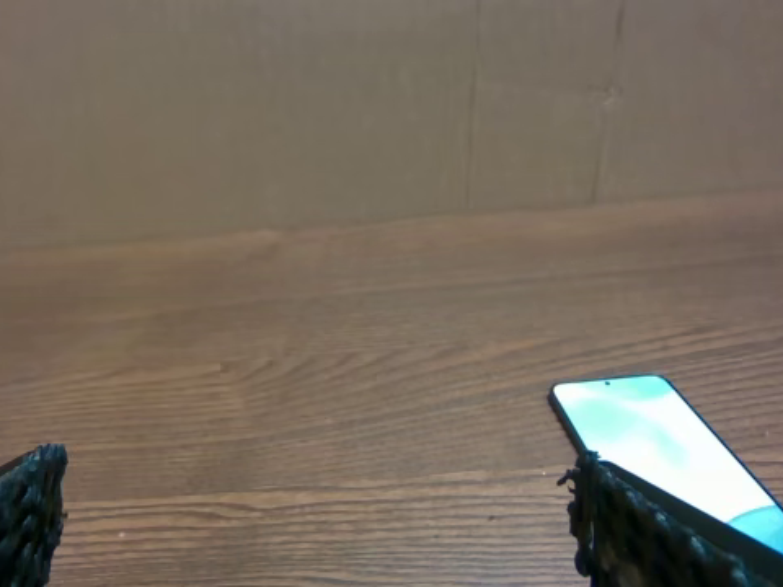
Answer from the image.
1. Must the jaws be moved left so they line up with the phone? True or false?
False.
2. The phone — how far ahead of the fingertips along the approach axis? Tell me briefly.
6.9 inches from the fingertips.
